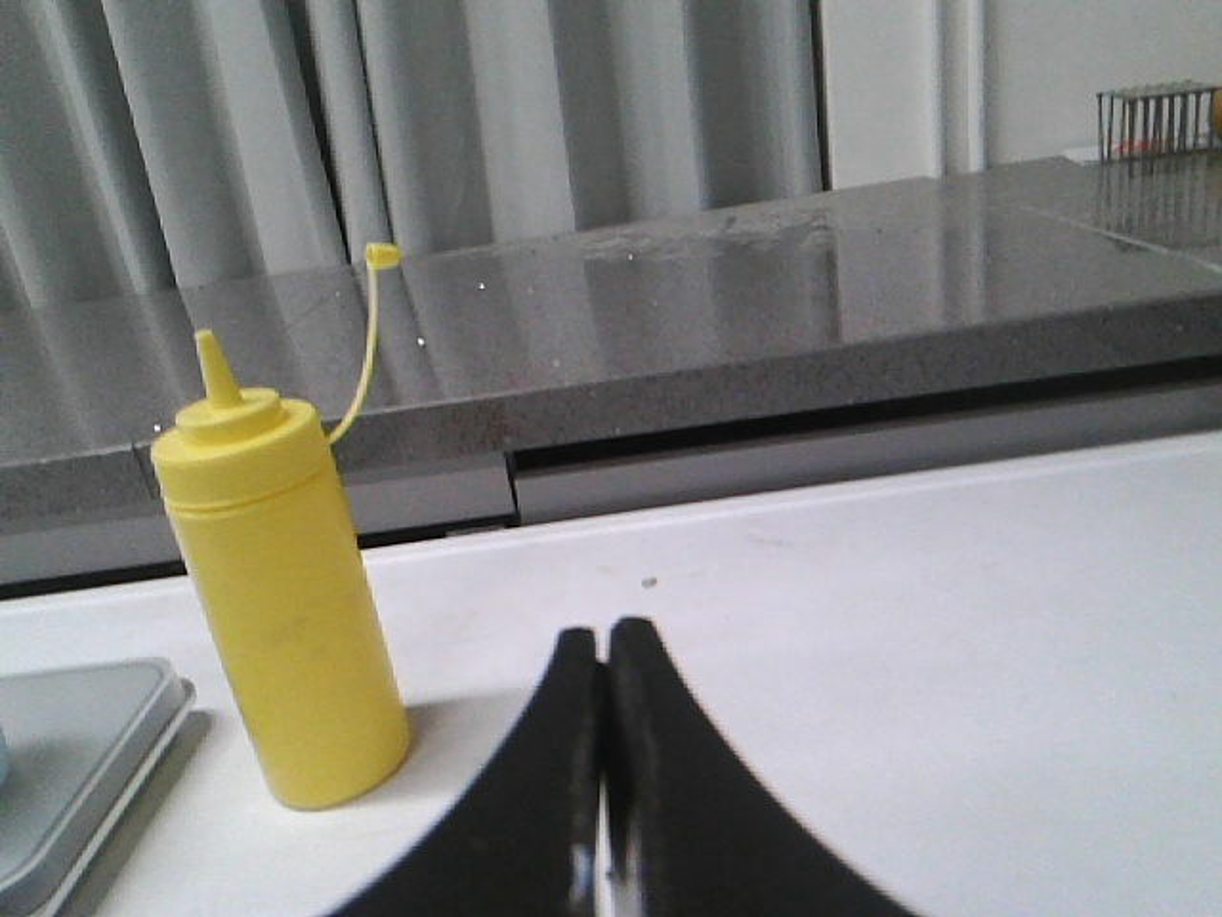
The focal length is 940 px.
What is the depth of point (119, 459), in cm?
58.7
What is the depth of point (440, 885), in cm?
6.4
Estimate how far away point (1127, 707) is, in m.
0.380
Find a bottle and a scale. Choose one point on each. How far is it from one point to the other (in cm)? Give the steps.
Bottle: pixel (252, 491), depth ≈ 33.7 cm
Scale: pixel (90, 730), depth ≈ 41.3 cm
Offset across the image ≈ 14.7 cm
Depth offset = 41.3 − 33.7 = 7.6 cm
Straight-line distance = √(offset across the image² + depth offset²) = √(14.7² + 7.6²) = 16.5 cm
